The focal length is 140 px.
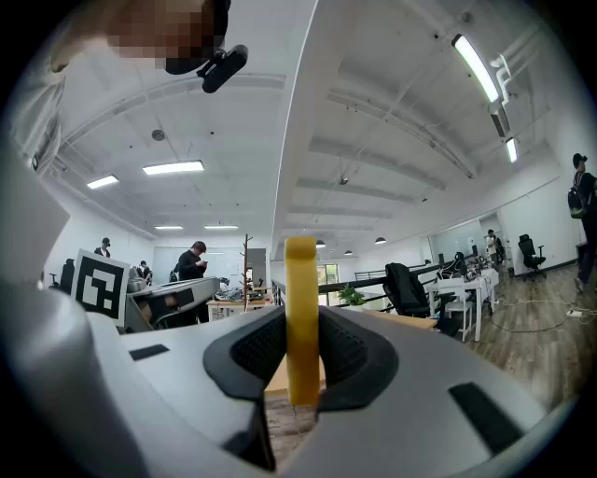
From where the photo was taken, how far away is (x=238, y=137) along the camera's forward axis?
2354 mm

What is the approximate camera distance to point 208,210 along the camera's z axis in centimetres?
493.3

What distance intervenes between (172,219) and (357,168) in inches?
297.49

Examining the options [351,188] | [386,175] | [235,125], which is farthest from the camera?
[351,188]

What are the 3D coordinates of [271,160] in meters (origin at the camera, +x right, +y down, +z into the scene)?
(-0.694, -1.849, 3.059)

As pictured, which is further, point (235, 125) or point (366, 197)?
point (366, 197)

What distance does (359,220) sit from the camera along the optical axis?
262.58 inches

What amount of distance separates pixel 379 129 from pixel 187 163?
139.34 inches

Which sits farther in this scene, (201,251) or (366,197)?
(366,197)

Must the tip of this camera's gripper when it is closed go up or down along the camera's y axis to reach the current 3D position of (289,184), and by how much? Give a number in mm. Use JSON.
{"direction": "up", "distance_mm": 690}

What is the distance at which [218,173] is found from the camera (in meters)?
3.232

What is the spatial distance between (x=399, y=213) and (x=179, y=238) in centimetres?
1025.1

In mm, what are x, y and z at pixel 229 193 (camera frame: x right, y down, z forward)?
(-2294, -1433, 4156)

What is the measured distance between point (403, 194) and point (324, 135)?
13.654 feet

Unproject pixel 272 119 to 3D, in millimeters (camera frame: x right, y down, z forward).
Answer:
(-510, -2140, 2069)

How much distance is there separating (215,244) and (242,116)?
496.5 centimetres

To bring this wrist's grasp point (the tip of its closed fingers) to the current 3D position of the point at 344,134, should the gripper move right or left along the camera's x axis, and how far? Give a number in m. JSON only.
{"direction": "right", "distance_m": 0.880}

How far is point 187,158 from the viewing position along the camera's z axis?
2514 millimetres

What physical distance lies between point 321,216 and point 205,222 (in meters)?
5.161

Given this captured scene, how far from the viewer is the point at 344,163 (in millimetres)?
3308

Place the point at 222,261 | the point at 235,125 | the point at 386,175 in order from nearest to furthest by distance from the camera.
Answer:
1. the point at 235,125
2. the point at 386,175
3. the point at 222,261

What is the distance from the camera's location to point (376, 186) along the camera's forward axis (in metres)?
4.230

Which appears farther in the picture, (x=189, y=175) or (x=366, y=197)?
(x=366, y=197)

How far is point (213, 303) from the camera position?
5.791 ft

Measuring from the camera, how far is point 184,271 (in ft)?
6.096

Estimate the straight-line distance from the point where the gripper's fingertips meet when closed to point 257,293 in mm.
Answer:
2435

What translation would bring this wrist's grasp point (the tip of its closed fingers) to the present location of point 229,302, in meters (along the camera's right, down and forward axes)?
(-1.089, 0.915, 1.797)
